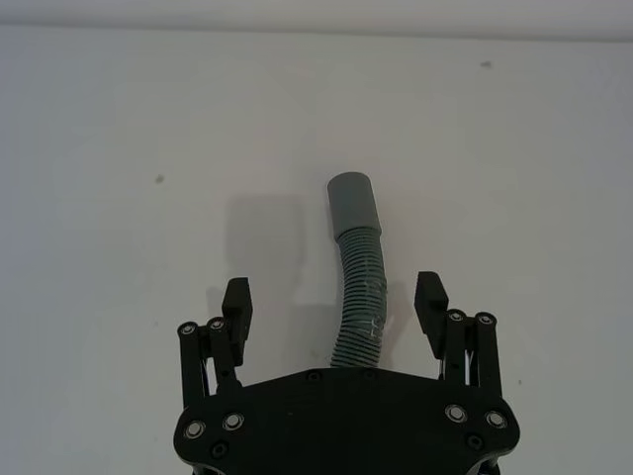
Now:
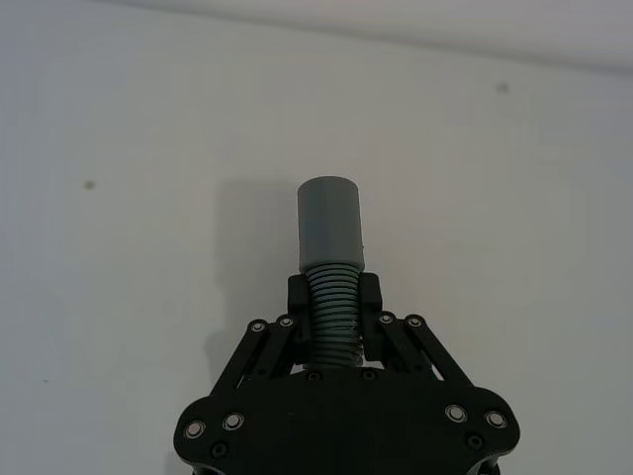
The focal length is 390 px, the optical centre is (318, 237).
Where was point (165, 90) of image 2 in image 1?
[208, 102]
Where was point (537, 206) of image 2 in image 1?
[518, 162]
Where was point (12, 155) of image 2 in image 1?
[98, 167]
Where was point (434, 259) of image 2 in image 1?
[440, 211]
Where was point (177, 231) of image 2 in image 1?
[237, 210]
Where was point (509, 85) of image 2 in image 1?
[489, 67]
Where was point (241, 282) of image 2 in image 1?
[293, 243]
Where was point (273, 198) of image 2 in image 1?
[308, 178]
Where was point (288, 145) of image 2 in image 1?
[314, 136]
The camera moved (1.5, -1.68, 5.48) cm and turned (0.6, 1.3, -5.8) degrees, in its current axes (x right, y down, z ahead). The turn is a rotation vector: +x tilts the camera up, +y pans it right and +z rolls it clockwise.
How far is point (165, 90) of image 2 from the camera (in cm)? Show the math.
Match in image 1: (208, 102)
Lens distortion: small
Without the rotation = (208, 102) rotated by (-0.6, -1.3, 5.8) degrees = (213, 95)
Shift in x = 213 - 165 = 48 px
Pixels from centre = 213 - 318 = -105 px
Depth = (focal length × move right - pixels from centre × move ahead) / shift = (390 × 1.5 - (-105) × 5.48) / 48 = (585 - (-575.4)) / 48 = 1160.4 / 48 = 24.2 cm
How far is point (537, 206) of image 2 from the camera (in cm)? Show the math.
Match in image 1: (518, 162)
Lens distortion: small
Without the rotation = (518, 162) rotated by (-0.6, -1.3, 5.8) degrees = (513, 187)
Shift in x = 513 - 537 = -24 px
Pixels from centre = 513 - 318 = 195 px
Depth = (focal length × move right - pixels from centre × move ahead) / shift = (390 × 1.5 - 195 × 5.48) / (-24) = (585 - 1068.6) / (-24) = -483.6 / (-24) = 20.2 cm
